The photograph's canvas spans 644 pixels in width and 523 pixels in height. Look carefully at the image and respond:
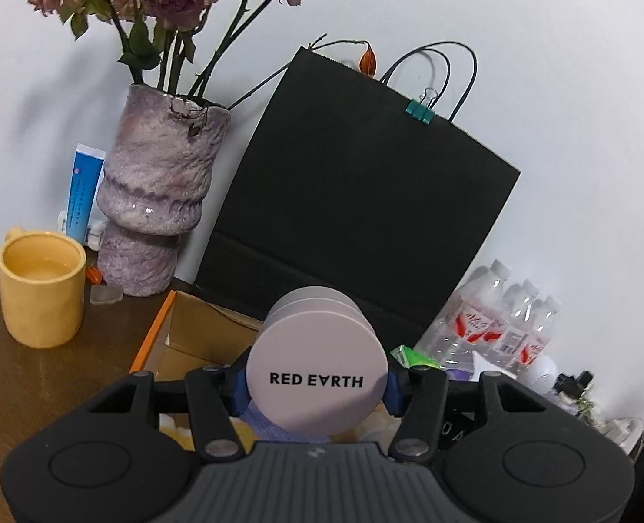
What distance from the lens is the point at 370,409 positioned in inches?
4.62

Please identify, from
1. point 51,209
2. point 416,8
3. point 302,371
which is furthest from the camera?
point 51,209

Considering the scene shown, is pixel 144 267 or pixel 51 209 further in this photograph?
pixel 51 209

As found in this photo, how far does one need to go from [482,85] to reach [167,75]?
0.39 meters

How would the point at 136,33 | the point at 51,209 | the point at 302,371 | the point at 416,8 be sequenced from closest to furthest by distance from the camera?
the point at 302,371, the point at 136,33, the point at 416,8, the point at 51,209

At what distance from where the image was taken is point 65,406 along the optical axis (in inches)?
7.29

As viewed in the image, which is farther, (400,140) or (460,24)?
(460,24)

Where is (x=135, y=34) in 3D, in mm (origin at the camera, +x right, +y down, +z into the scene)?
(-181, -226, 221)

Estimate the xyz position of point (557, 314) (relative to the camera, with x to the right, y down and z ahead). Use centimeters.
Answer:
(44.9, 9.6, 49.3)

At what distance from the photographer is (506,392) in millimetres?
82

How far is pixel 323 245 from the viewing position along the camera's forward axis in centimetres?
31.6

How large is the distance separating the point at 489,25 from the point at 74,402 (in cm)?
64.9

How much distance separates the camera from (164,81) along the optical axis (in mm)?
256

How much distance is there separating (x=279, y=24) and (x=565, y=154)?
462mm

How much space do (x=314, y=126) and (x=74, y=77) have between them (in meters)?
0.43

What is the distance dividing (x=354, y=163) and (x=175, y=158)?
17.5 centimetres

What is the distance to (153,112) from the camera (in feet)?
0.85

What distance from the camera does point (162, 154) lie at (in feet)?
0.92

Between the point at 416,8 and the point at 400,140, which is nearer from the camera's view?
the point at 400,140

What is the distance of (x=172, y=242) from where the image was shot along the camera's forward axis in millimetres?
363

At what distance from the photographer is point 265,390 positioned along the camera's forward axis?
0.373 feet

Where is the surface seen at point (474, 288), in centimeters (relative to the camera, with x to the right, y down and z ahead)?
(22.3, 3.7, 43.6)

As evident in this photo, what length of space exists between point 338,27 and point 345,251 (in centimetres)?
29.1
